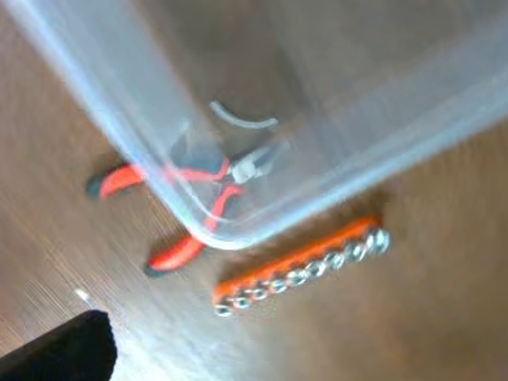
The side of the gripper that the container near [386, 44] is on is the right.
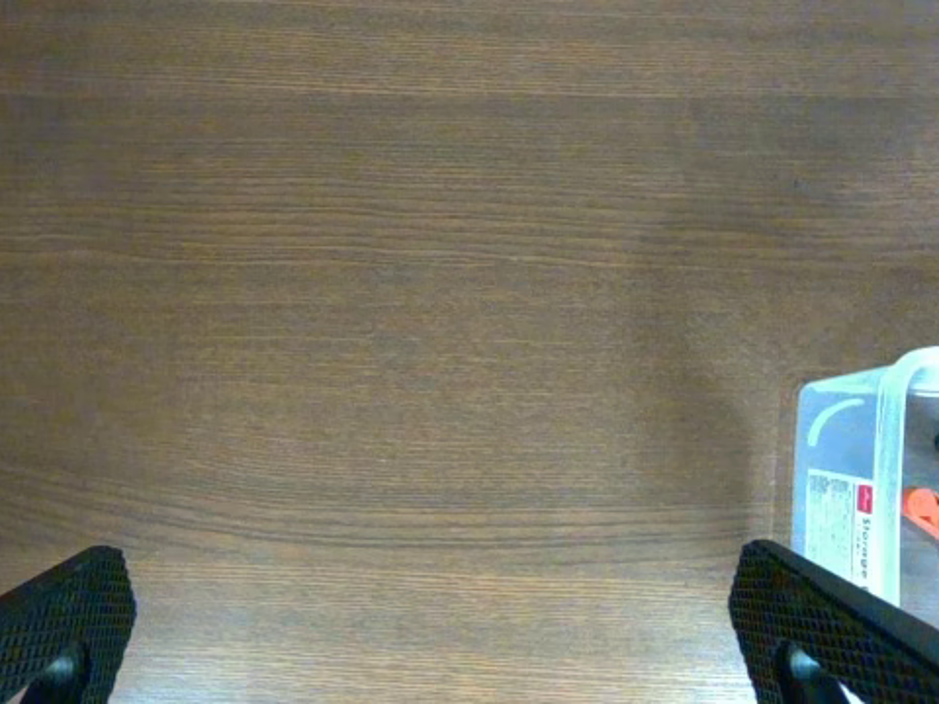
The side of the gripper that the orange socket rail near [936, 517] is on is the right.
